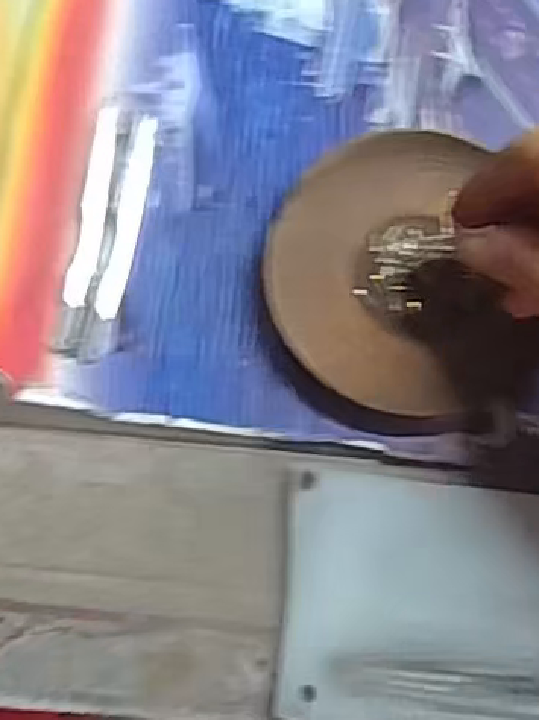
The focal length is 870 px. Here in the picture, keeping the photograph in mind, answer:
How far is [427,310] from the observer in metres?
0.350

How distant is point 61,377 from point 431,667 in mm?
182

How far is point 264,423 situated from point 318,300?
5.3 cm

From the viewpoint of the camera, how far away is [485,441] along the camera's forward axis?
33.8 centimetres

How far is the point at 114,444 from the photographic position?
346mm

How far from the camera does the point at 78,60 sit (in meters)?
0.383

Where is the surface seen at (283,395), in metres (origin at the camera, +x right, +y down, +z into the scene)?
(0.006, 0.014, 0.346)

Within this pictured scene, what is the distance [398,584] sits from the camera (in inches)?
12.83

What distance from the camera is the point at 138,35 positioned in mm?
387

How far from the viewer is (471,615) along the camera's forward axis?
32.1cm

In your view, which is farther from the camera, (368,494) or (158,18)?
(158,18)

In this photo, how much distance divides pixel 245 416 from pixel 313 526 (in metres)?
0.051

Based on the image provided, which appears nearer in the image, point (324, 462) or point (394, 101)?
point (324, 462)

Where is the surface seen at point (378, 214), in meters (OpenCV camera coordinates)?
(0.046, -0.060, 0.361)

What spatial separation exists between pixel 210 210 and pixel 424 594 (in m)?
0.179

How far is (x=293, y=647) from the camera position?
0.322 meters

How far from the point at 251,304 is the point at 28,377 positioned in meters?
0.094

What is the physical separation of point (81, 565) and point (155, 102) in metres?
0.196

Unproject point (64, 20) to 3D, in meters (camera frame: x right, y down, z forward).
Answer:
(-0.090, -0.149, 0.388)

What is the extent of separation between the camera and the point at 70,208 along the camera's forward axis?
0.367 m
